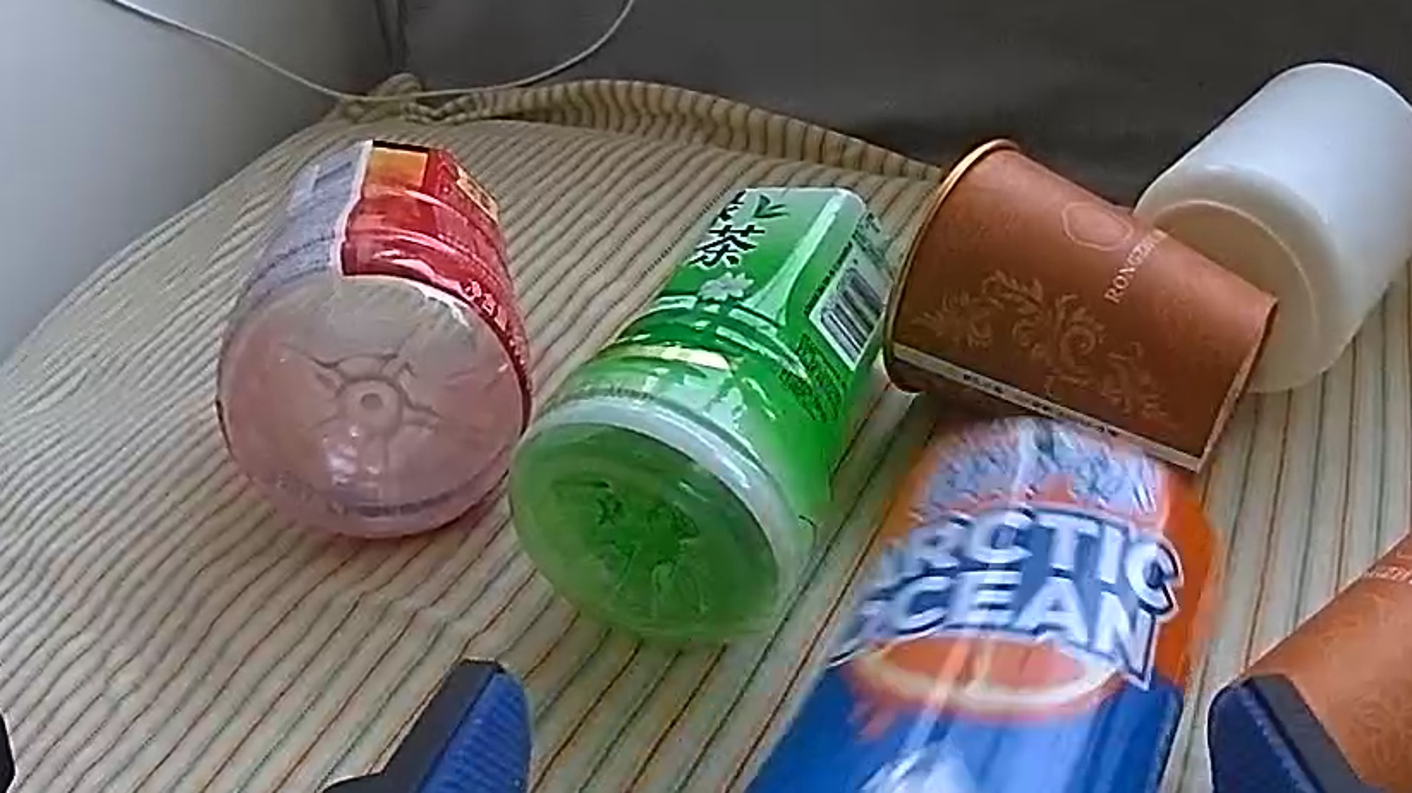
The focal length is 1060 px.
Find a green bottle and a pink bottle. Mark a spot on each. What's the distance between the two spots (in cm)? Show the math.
Green bottle: at (696, 435), depth ≈ 20.0 cm
Pink bottle: at (375, 364), depth ≈ 23.5 cm
Offset across the image ≈ 8.6 cm
Depth offset = 23.5 - 20.0 = 3.5 cm
Distance = sqrt(offset across the image^2 + depth offset^2) = sqrt(8.6^2 + 3.5^2) = 9.3 cm
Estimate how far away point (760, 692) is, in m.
0.223
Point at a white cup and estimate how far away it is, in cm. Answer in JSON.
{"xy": [1308, 217], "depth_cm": 25.1}
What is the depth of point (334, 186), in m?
0.269
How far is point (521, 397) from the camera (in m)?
0.256
